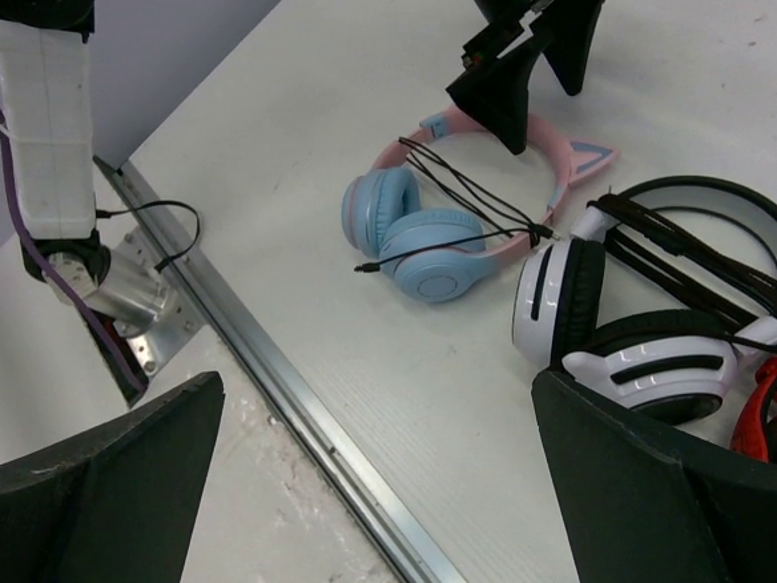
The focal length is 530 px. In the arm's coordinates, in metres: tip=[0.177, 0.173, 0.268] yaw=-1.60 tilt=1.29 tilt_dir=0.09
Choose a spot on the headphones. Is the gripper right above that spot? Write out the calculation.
Headphones: pixel (664, 364)
Where the gripper would land: (525, 479)
Error right in the picture ≈ 0.097 m
Error up in the picture ≈ 0.048 m
Picture right, in the arm's axes = (cos(yaw), sin(yaw)) = (cos(-1.60), sin(-1.60)) = (-0.029, -1.000)
Picture up, in the arm's axes = (-sin(yaw), cos(yaw)) = (1.000, -0.029)
Move = error right × picture right + error up × picture up = 0.097 × (-0.029, -1.000) + 0.048 × (1.000, -0.029) = (0.045, -0.098) m
Target = tip + move = (0.177, 0.173) + (0.045, -0.098) = (0.222, 0.075) m
Length of the move = √(0.045² + (-0.098)²) = 0.108 m
Lined up (within 0.02 m)? 0.108 ≥ 0.02, so no
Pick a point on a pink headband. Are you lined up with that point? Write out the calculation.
Pink headband: pixel (576, 159)
Where the gripper would land: (525, 479)
Error right in the picture ≈ 0.077 m
Error up in the picture ≈ 0.250 m
Picture right, in the arm's axes = (cos(yaw), sin(yaw)) = (cos(-1.60), sin(-1.60)) = (-0.029, -1.000)
Picture up, in the arm's axes = (-sin(yaw), cos(yaw)) = (1.000, -0.029)
Move = error right × picture right + error up × picture up = 0.077 × (-0.029, -1.000) + 0.250 × (1.000, -0.029) = (0.248, -0.084) m
Target = tip + move = (0.177, 0.173) + (0.248, -0.084) = (0.425, 0.089) m
Length of the move = √(0.248² + (-0.084)²) = 0.262 m
Lined up (within 0.02 m)? 0.262 ≥ 0.02, so no
